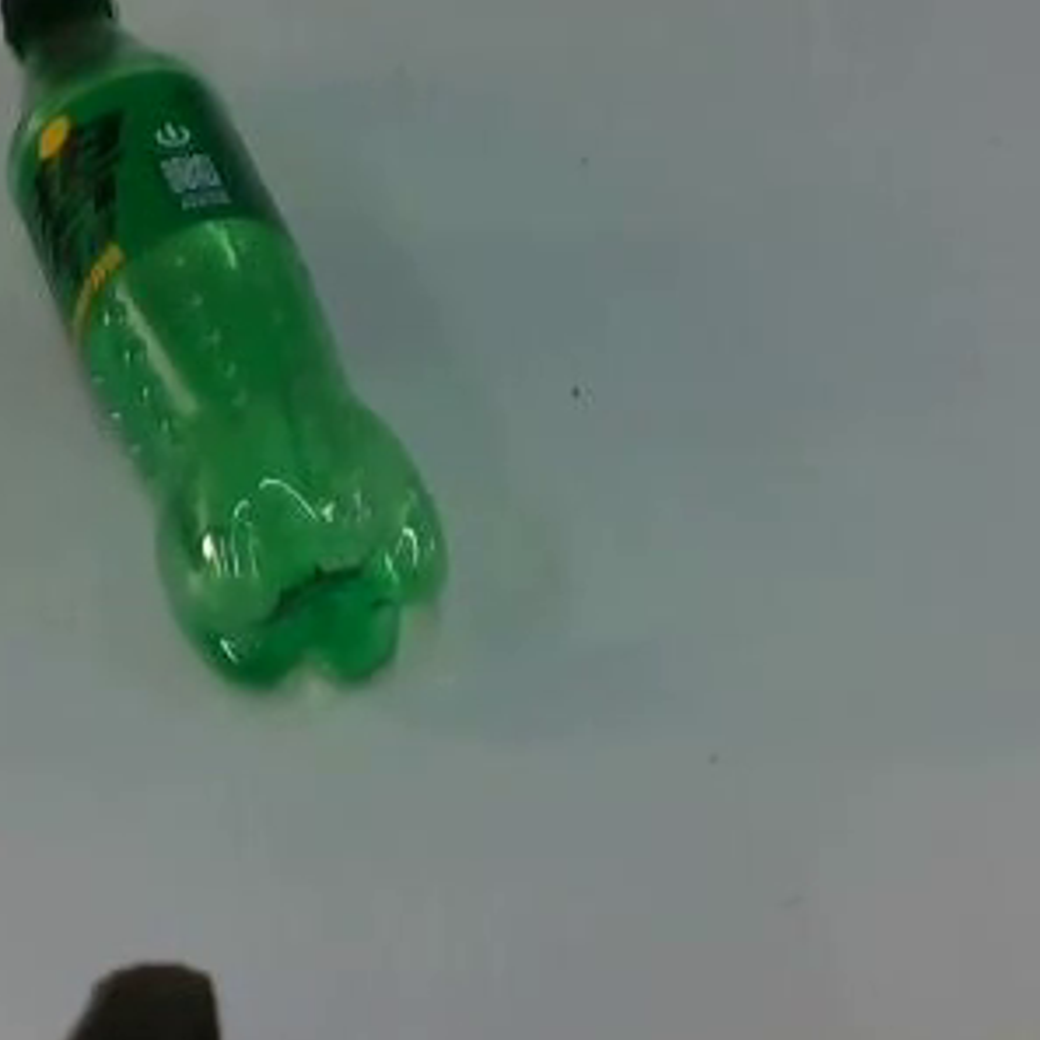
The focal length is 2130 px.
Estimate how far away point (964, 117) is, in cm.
58.1
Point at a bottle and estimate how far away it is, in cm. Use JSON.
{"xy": [295, 509], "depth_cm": 44.9}
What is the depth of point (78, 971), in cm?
43.0
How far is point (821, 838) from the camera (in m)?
0.439
